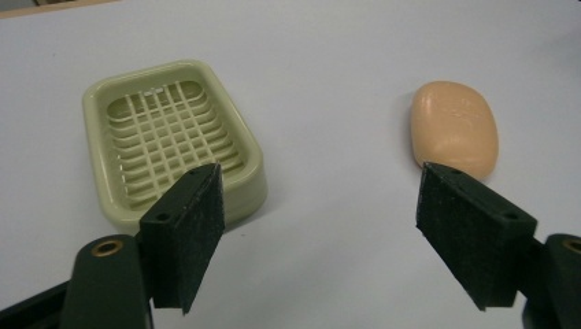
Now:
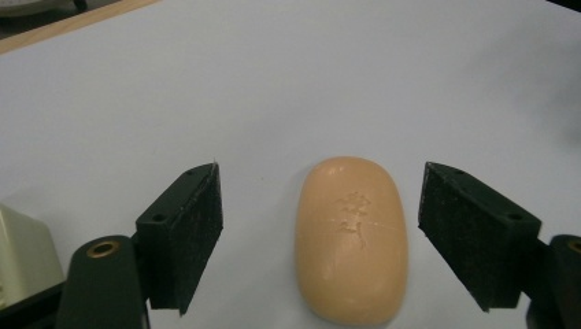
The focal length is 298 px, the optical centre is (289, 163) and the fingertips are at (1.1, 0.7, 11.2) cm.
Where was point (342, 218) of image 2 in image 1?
[449, 115]
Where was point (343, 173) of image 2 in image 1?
[445, 90]
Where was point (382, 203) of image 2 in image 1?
[479, 110]
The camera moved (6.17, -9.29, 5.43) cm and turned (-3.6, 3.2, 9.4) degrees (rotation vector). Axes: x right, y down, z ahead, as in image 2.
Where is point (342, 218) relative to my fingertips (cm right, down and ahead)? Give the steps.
In image 1: (449, 115)
Lens distortion: small
Without the rotation = (449, 115) rotated by (3.6, -3.2, -9.4) degrees = (419, 73)
Shift in y = 73 - 218 = -145 px
Pixels from centre = 73 - 163 = -90 px
Depth = (focal length * move down - pixels from centre * move ahead) / shift = (298 * (-9.29) - (-90) * 5.43) / (-145) = (-2768.42 - (-488.7)) / (-145) = -2279.72 / (-145) = 15.7 cm
Right of the camera = (x - centre x) * depth / focal length = (342 - 289) * 15.7 / 298 = 2.8 cm
Down from the camera = (y - centre y) * depth / focal length = (218 - 163) * 15.7 / 298 = 2.9 cm
Offset = (right, down, depth) - fingertips = (2.8, 2.9, 15.7) - (1.1, 0.7, 11.2) = (1.7, 2.2, 4.5) cm
Between the fingers? no
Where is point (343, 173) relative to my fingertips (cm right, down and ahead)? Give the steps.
In image 1: (445, 90)
Lens distortion: small
Without the rotation = (445, 90) rotated by (3.6, -3.2, -9.4) degrees = (412, 49)
Shift in y = 49 - 173 = -124 px
Pixels from centre = 49 - 163 = -114 px
Depth = (focal length * move down - pixels from centre * move ahead) / shift = (298 * (-9.29) - (-114) * 5.43) / (-124) = (-2768.42 - (-619.02)) / (-124) = -2149.4 / (-124) = 17.3 cm
Right of the camera = (x - centre x) * depth / focal length = (343 - 289) * 17.3 / 298 = 3.1 cm
Down from the camera = (y - centre y) * depth / focal length = (173 - 163) * 17.3 / 298 = 0.6 cm
Offset = (right, down, depth) - fingertips = (3.1, 0.6, 17.3) - (1.1, 0.7, 11.2) = (2.0, -0.1, 6.1) cm
Between the fingers? no
